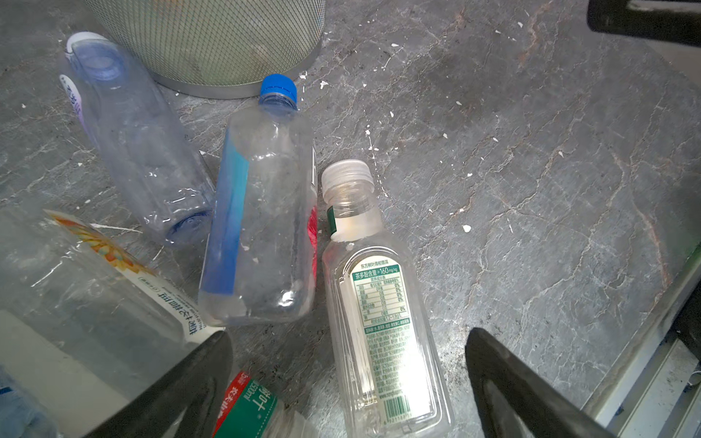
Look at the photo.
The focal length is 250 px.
Please report the distance between the lens and the blue-capped bottle.
About 15.0 centimetres from the camera.
How much do the fingers need to go left or right to get in line with the blue-capped bottle?
Best guess: 5.1 centimetres to the left.
by how far is the blue-capped bottle above or below the gripper axis in the wrist cam image
Go 1.8 centimetres up.
